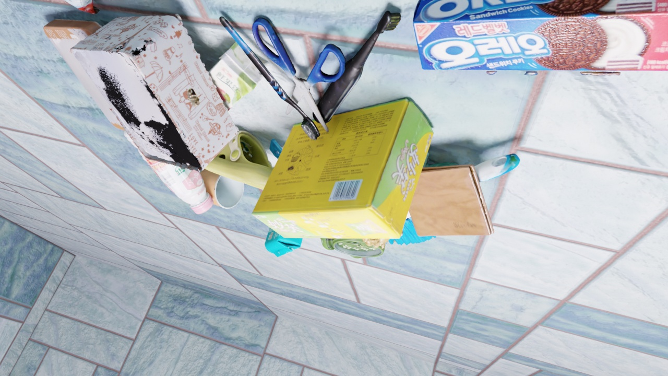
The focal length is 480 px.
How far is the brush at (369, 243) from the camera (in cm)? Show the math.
Edge pixels: (270, 140), (411, 219)
Actual span across the line of sight: about 24.7 cm
Apparent span = sqrt((411 - 270)^2 + (219 - 140)^2) = 162 px
Depth = focal length * actual span / apparent span = 480 * 24.7 / 162 = 73.2 cm
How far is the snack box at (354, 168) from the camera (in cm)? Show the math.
Edge pixels: (253, 215), (430, 123)
Actual span across the line of sight: about 25.7 cm
Apparent span = sqrt((430 - 253)^2 + (215 - 123)^2) = 199 px
Depth = focal length * actual span / apparent span = 480 * 25.7 / 199 = 62.0 cm
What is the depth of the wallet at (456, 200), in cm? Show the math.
Edge pixels: (409, 212), (488, 212)
Actual span across the line of sight: about 10.4 cm
Apparent span = 488 - 409 = 79 px
Depth = focal length * actual span / apparent span = 480 * 10.4 / 79 = 63.2 cm
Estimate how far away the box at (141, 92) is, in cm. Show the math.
Edge pixels: (45, 26), (236, 134)
Actual span across the line of sight: about 28.8 cm
Apparent span = sqrt((236 - 45)^2 + (134 - 26)^2) = 219 px
Depth = focal length * actual span / apparent span = 480 * 28.8 / 219 = 63.1 cm
